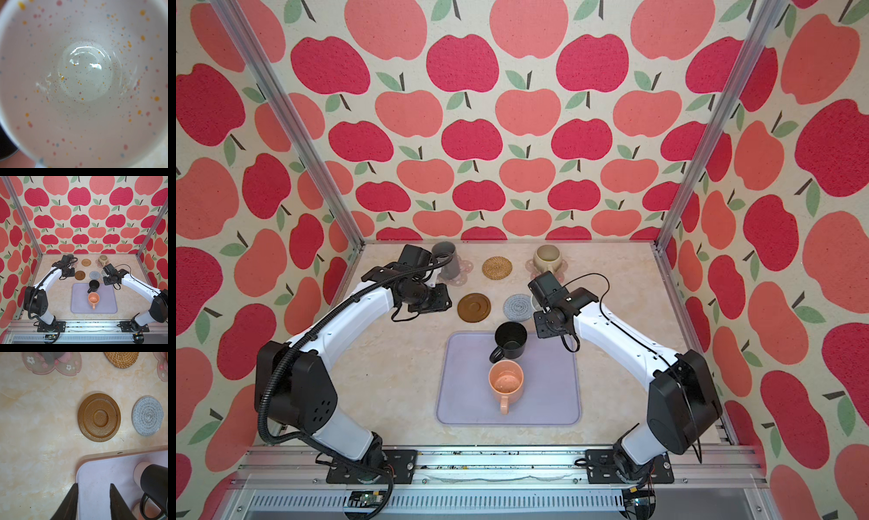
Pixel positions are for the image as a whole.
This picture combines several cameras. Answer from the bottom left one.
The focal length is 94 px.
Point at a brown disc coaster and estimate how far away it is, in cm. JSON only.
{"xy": [99, 417], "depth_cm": 23.1}
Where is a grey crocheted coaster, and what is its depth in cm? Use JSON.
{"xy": [147, 416], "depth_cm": 26.8}
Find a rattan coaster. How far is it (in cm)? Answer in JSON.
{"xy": [121, 359], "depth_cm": 23.9}
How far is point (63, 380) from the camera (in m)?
0.211
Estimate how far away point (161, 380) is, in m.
0.283
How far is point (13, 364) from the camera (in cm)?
18.5
